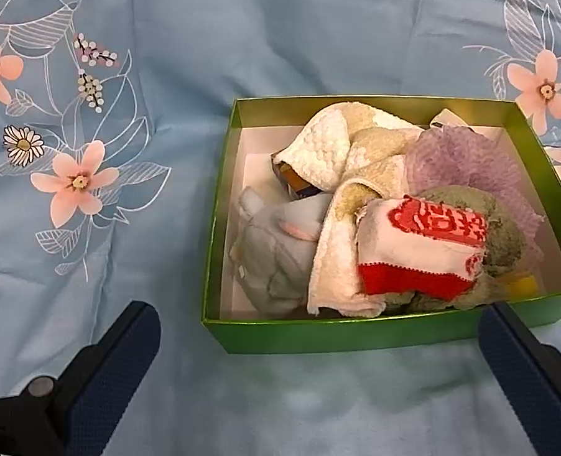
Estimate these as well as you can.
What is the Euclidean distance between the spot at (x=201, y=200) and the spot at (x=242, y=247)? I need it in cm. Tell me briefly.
~11.2 cm
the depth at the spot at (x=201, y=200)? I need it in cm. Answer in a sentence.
The depth is 34.6 cm.
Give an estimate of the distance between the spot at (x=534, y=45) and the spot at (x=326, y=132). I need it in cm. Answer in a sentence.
I'd say 23.3 cm.
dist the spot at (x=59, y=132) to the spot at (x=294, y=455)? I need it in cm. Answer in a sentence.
It comes to 40.7 cm.
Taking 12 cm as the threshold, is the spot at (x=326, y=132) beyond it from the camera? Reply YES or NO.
YES
